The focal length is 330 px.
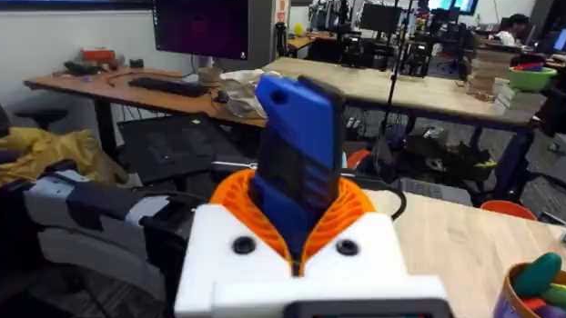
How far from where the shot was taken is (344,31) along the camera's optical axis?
3.665 metres

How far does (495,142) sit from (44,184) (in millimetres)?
3558

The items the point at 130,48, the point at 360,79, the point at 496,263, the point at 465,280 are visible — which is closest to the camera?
the point at 465,280

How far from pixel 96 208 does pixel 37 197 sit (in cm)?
8.2

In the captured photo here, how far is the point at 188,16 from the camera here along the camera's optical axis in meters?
1.705

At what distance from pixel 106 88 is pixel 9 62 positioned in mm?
461

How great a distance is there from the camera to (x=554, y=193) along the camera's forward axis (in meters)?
2.330

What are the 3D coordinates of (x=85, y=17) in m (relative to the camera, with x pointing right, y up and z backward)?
(-1.184, 0.849, -1.990)

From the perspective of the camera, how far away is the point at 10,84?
5.476 feet

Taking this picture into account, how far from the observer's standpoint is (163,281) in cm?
37.2

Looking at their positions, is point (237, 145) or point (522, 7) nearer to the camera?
point (237, 145)

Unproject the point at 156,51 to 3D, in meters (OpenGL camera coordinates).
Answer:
(-0.989, 0.843, -2.594)

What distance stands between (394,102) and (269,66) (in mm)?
937

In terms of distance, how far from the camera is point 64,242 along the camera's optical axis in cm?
41.0

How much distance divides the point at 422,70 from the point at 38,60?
2458 millimetres

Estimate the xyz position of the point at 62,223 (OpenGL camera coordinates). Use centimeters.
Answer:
(-26.3, -7.8, -40.3)

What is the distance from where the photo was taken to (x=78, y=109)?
205.8 cm

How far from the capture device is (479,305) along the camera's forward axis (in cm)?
56.5

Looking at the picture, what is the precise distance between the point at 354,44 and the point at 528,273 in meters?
2.441

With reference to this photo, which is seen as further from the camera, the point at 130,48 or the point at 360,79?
the point at 130,48

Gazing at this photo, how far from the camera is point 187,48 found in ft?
5.863

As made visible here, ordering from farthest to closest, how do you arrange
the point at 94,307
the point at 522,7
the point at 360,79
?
the point at 522,7 > the point at 360,79 > the point at 94,307

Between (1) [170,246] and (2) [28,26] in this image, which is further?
(2) [28,26]
